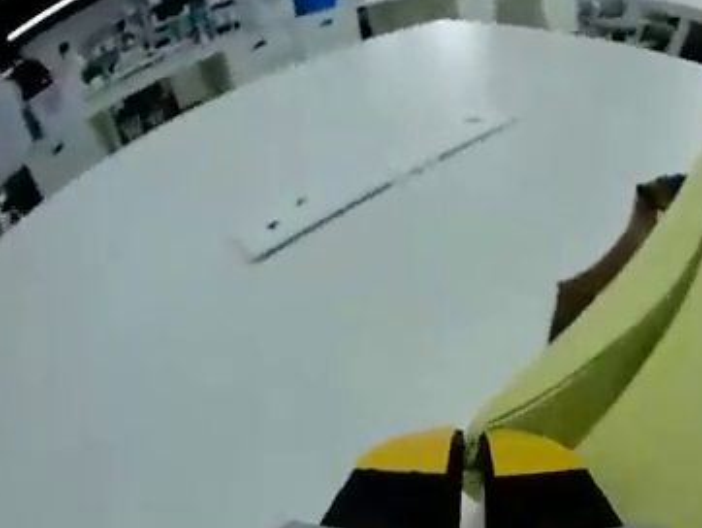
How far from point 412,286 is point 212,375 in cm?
13.1

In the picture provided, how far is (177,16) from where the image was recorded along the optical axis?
4673 mm

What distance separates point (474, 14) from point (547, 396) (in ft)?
9.79

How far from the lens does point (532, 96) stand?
0.42 m

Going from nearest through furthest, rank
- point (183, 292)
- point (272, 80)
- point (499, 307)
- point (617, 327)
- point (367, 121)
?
point (617, 327), point (499, 307), point (183, 292), point (367, 121), point (272, 80)

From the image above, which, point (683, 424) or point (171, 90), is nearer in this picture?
point (683, 424)

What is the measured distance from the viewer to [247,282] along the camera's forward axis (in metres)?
0.28

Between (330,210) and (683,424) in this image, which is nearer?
(683,424)

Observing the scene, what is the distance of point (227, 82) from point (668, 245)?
7.433ft

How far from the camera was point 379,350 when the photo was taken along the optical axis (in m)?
0.21

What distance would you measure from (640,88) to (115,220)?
0.68 metres

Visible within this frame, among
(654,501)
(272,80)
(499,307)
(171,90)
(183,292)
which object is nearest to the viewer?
(654,501)

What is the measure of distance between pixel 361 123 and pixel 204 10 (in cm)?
576.0

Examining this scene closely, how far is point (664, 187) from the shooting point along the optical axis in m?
0.24

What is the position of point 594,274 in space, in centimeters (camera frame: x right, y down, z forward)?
(13.6, 0.6, 20.3)

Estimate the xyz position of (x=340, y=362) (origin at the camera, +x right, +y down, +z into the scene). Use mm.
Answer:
(-7, 51, 213)

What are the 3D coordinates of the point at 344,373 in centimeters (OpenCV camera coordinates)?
(-0.5, 5.5, 20.7)

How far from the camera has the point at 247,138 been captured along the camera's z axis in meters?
0.52

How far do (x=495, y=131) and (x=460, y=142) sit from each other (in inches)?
1.66

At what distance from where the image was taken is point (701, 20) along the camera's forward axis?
112.3 cm

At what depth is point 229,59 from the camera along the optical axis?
1.89 m

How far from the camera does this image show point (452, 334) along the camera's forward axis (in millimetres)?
205
